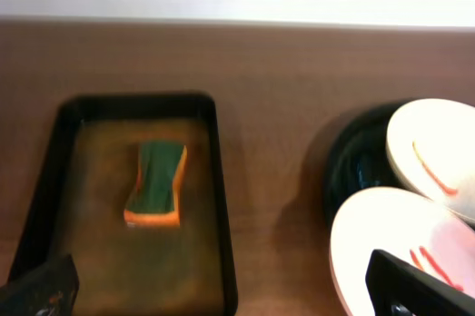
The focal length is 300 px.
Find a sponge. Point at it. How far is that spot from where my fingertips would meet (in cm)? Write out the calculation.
Where the fingertips would meet: pixel (220, 268), depth ≈ 9.5 cm
Sponge: pixel (152, 208), depth ≈ 29.5 cm
Forward = object depth − fingertip depth = 29.5 − 9.5 = 20.0 cm
Right of the fingertips ≈ -7.1 cm
Down from the fingertips ≈ 1.1 cm
Distance = √(forward² + right² + down²) = √(20.0² + (-7.1)² + 1.1²) = 21.3 cm
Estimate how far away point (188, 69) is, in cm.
45.8
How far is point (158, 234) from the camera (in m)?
0.303
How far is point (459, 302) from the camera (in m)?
0.064
